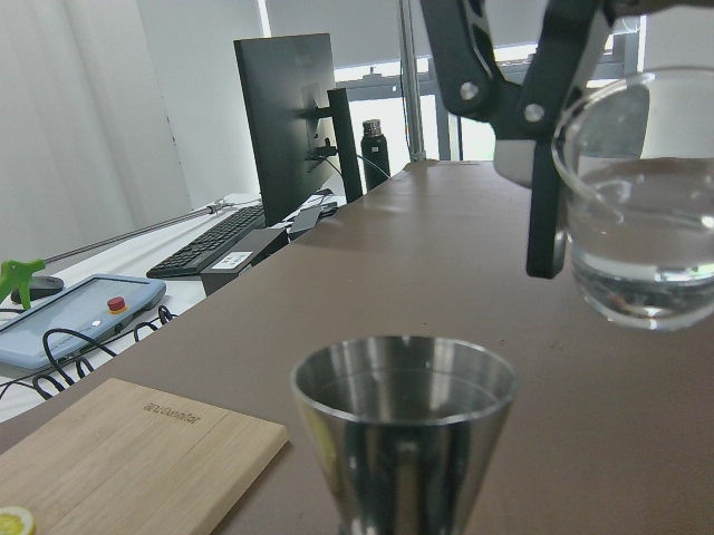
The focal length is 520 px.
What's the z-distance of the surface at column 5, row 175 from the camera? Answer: 91.0 in
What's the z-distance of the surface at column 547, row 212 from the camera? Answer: 5.8 in
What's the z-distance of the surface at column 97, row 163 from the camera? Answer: 93.9 in
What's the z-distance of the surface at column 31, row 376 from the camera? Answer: 32.3 in
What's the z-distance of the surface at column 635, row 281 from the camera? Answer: 5.5 in
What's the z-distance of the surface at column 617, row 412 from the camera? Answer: 17.5 in
